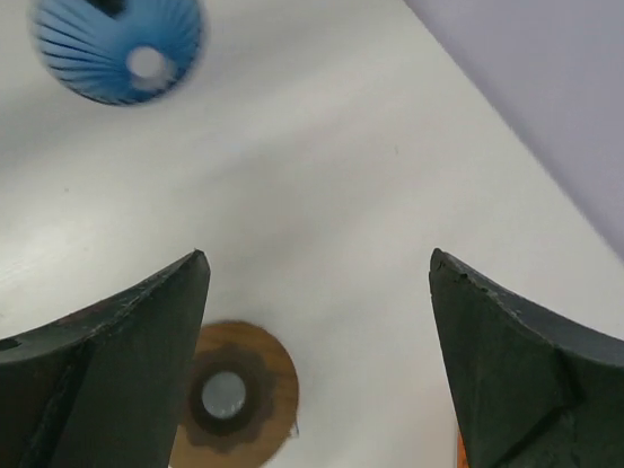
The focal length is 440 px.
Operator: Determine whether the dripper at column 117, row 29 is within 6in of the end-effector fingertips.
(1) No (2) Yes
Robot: 1
